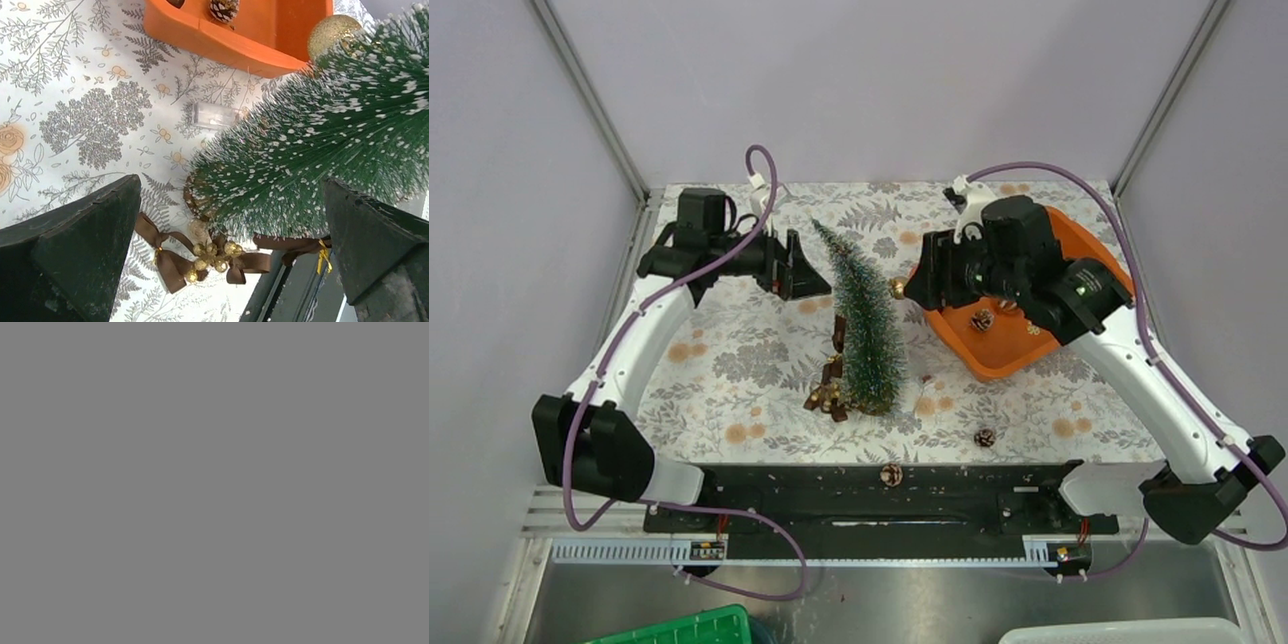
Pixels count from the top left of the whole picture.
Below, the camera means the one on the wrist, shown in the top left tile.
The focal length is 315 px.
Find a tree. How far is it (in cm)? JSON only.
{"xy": [361, 132], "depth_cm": 13.9}
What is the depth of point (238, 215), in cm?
24.4
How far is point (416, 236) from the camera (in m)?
0.078
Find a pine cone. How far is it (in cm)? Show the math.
Position in the image: (224, 5)
Edge pixels: (209, 2), (238, 10)
Size in the image = √((238 − 209)² + (10 − 2)²) = 30 px
Real size ≈ 4.4 cm
Distance from the camera = focal length × real size / size in the image = 315 × 4.4 / 30 = 46.2 cm
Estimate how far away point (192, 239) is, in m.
0.395
